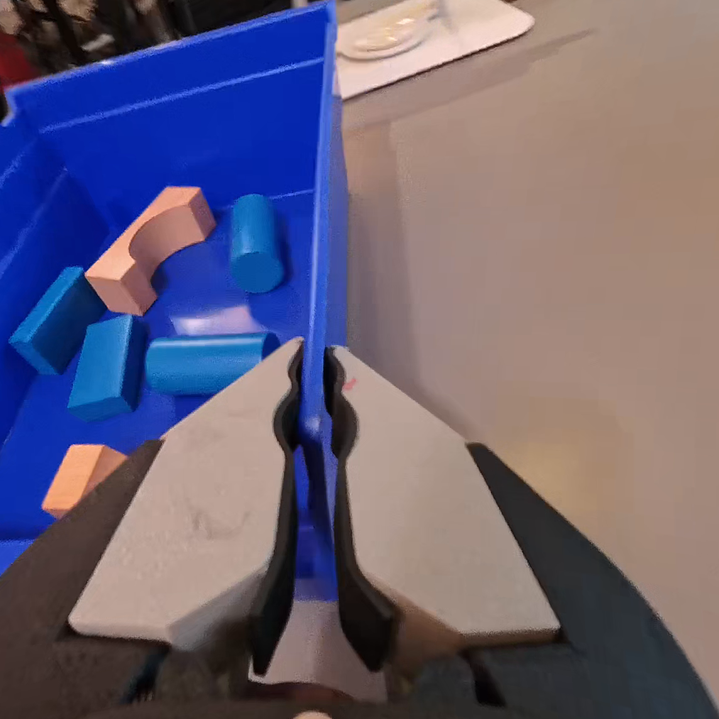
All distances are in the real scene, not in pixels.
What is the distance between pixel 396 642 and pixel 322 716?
21mm

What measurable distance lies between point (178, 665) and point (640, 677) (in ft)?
0.18

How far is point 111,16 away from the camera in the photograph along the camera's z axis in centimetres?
171.1

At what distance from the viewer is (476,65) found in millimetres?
445

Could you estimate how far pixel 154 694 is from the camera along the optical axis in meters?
0.06

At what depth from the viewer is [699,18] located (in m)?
0.42

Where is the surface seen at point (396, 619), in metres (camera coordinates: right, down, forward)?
(0.005, 0.035, 0.067)

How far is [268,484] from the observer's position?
0.274 feet

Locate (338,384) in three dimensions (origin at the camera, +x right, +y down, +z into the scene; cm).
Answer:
(-0.6, 0.6, 11.6)

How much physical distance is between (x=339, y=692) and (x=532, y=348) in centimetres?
16.3

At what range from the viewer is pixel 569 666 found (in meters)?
0.06

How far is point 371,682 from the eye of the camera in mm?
159

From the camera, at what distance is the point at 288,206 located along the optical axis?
0.34m

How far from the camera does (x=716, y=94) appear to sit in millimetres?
347

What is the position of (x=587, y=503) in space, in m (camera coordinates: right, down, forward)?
(0.082, 0.053, 0.189)
